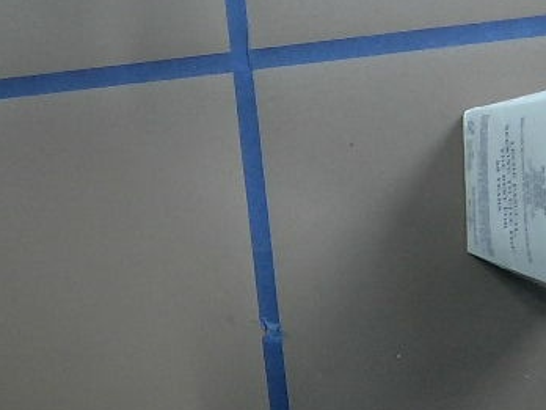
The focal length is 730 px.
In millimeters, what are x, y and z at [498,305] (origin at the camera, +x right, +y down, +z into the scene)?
(111, 49, 369)

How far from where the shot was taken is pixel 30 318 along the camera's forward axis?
0.357m

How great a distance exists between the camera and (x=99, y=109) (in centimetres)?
35.0

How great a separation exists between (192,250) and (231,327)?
0.043 m

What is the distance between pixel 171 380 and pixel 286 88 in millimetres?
155

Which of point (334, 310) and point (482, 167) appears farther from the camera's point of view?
point (334, 310)

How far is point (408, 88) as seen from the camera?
0.357 metres

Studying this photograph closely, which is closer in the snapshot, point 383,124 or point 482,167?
point 482,167

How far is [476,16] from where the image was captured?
0.356m

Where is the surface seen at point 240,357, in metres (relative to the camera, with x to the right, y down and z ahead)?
(-0.016, 0.076, 0.365)

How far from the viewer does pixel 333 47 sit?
35.4 cm

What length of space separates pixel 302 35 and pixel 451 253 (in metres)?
0.129

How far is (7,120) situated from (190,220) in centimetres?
10.2

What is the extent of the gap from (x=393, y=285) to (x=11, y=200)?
19.3 cm

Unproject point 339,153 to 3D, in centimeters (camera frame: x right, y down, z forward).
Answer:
(3.2, -2.5, 35.8)

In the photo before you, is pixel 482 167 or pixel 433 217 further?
pixel 433 217

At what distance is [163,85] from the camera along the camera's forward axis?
1.151 ft

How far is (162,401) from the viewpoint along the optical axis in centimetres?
36.5

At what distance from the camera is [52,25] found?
345mm

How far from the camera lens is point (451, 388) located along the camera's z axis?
372 mm

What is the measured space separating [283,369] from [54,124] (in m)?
0.166
